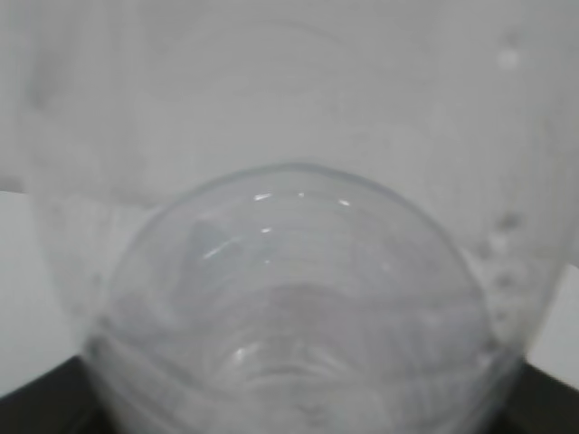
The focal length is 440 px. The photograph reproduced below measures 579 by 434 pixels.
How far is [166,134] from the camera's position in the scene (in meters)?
0.42

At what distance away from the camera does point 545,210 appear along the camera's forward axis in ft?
1.42

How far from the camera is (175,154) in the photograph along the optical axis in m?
0.43

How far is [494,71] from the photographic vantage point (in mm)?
363

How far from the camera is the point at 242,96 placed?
0.40m

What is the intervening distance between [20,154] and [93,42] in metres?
0.15

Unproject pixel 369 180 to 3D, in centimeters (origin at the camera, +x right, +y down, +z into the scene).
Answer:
(7.6, -2.0, 43.0)

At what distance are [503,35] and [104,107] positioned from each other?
346mm

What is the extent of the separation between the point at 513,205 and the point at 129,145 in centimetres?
37.3

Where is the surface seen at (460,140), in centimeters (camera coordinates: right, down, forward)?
(15.2, -5.4, 40.0)

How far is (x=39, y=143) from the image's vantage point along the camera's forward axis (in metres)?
0.44

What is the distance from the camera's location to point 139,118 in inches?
16.36

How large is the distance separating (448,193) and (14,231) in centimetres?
41.3

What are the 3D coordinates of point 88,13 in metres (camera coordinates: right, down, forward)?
(-0.167, -0.154, 0.368)

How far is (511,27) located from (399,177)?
6.04 inches

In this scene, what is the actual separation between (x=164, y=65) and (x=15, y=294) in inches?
8.80

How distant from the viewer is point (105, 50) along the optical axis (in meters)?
0.39

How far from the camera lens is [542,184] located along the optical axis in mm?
418
